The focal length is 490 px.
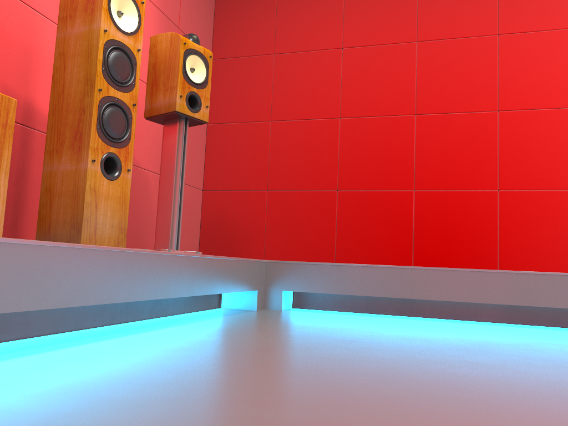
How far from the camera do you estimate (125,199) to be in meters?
1.80

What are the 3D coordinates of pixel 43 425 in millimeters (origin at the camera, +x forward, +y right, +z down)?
(643, -314, 277)

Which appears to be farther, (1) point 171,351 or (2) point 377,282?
(2) point 377,282

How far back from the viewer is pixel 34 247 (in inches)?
42.4

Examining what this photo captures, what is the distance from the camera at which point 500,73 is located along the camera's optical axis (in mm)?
3095

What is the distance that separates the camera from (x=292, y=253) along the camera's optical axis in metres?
3.35

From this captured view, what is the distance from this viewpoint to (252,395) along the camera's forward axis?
2.76ft

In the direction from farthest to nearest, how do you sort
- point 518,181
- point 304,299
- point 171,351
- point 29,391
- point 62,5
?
point 518,181 > point 304,299 > point 62,5 > point 171,351 > point 29,391

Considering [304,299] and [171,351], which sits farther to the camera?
[304,299]

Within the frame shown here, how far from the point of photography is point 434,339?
167 centimetres

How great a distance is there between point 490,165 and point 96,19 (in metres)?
2.37

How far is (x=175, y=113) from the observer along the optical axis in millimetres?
2227

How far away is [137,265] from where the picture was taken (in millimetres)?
1451

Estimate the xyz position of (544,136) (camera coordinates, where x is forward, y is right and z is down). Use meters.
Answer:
(2.98, 1.58, -0.46)

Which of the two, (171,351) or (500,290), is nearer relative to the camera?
(171,351)

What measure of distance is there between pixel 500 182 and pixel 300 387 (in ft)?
8.29

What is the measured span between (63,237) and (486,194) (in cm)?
242

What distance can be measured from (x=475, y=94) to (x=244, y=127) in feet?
5.14

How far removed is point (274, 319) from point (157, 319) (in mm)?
488

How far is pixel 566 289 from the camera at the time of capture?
2.14 m

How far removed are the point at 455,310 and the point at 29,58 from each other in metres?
2.26

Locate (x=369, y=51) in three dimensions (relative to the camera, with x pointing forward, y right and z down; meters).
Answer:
(3.36, 0.58, -1.10)

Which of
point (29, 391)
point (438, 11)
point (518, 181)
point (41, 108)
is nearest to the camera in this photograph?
point (29, 391)
